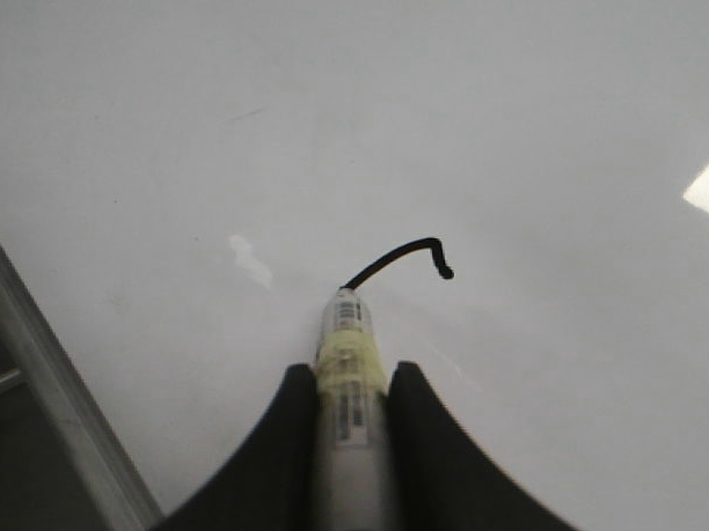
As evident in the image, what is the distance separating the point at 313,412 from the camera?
9.7 cm

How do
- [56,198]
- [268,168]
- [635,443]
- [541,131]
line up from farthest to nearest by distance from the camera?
1. [56,198]
2. [268,168]
3. [541,131]
4. [635,443]

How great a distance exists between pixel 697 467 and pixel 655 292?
5.0 cm

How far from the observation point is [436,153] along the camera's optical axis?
20.2cm

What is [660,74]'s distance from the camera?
0.603ft

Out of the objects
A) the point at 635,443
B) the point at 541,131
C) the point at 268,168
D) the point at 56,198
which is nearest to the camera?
the point at 635,443

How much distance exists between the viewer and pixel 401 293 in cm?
19.5

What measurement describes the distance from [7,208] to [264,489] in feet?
0.812

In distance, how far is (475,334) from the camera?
185 mm

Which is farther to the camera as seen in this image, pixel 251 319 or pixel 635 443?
pixel 251 319

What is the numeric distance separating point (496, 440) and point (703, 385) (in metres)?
0.060

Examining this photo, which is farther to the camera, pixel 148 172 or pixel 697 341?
pixel 148 172

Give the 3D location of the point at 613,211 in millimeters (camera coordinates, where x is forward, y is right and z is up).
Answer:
(179, 82, 17)

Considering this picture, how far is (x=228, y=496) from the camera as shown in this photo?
0.235 feet

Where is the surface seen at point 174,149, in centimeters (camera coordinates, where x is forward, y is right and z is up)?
(24.1, -7.6, 4.9)

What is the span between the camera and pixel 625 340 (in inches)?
6.71

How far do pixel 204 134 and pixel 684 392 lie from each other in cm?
19.6

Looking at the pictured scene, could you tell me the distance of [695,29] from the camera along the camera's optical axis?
7.22 inches

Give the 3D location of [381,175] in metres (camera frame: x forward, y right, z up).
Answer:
(0.207, 0.010, 0.033)

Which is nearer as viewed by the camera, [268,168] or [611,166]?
[611,166]

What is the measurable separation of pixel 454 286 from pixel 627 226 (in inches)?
2.22

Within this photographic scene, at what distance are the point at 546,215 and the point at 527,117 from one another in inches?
1.42

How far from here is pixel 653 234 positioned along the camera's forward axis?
0.174m
